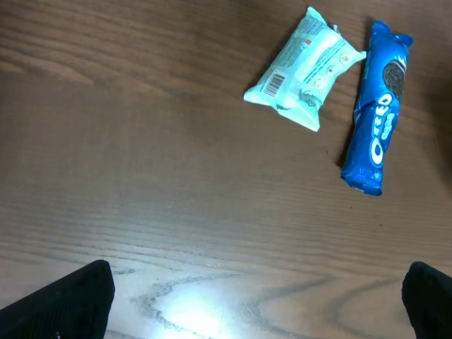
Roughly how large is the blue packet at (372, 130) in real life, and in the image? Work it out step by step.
Physical size ~ 18.0 cm
Opposite edges: (360, 189), (393, 33)
Size in pixels = sqrt((393 - 360)**2 + (189 - 33)**2) = 159 px
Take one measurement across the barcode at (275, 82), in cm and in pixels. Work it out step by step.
Physical size ~ 2.4 cm
Opposite edges: (269, 94), (280, 73)
Size in pixels = sqrt((280 - 269)**2 + (94 - 73)**2) = 24 px
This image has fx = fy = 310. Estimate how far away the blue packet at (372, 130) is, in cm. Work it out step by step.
Distance = focal length * physical size / size in pixels = 310 * 18.0 / 159 = 35.1 cm
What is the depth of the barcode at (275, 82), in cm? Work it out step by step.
Distance = focal length * physical size / size in pixels = 310 * 2.4 / 24 = 31.0 cm
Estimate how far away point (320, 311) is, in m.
0.351
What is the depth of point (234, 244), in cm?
33.1
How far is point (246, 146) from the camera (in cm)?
33.5
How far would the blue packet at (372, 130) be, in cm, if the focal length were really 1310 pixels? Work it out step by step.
Distance = focal length * physical size / size in pixels = 1310 * 18.0 / 159 = 148.3 cm
